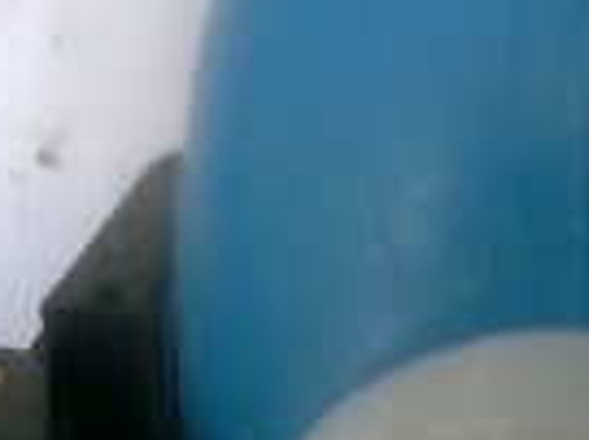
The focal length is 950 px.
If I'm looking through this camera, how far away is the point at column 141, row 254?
0.085 m.
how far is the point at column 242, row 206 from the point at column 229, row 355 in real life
0.011 m.
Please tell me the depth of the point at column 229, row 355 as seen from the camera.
0.073 m.
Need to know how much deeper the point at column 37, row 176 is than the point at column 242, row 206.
0.251 m.
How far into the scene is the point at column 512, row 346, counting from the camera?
0.061 m.
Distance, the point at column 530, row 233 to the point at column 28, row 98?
0.272 m.
